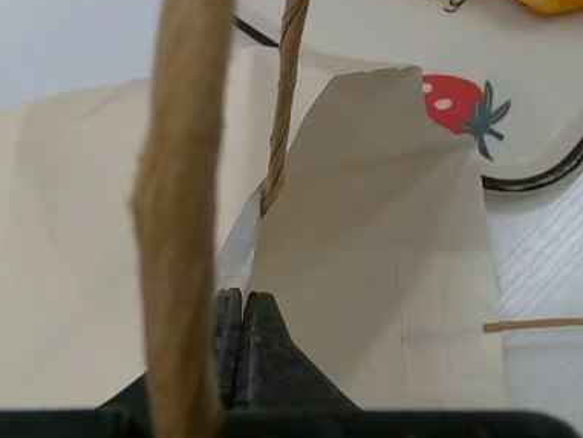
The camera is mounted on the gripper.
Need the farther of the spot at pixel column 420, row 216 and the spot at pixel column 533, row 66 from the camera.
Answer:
the spot at pixel column 533, row 66
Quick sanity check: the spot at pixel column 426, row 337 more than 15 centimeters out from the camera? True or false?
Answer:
true
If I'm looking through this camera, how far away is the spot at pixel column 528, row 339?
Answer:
31.1 centimeters
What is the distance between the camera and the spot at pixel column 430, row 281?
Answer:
32.3 centimeters
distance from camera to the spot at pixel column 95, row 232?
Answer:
36.7 centimeters
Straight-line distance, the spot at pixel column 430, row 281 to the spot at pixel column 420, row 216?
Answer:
3.5 centimeters
